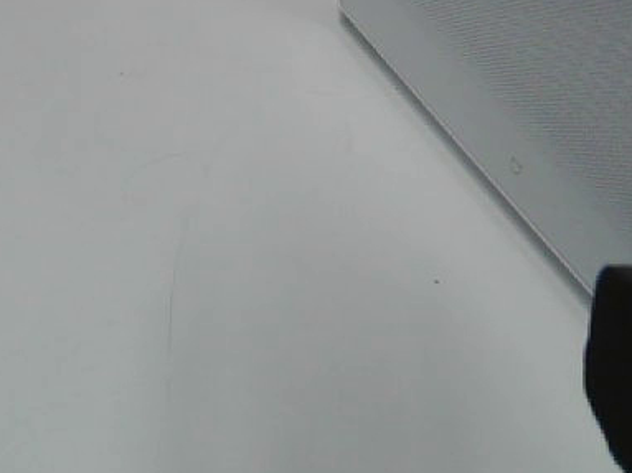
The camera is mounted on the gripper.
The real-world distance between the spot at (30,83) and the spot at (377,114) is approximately 21.1 cm.
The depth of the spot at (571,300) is 42.4 cm.
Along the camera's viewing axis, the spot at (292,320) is 40.4 cm out.
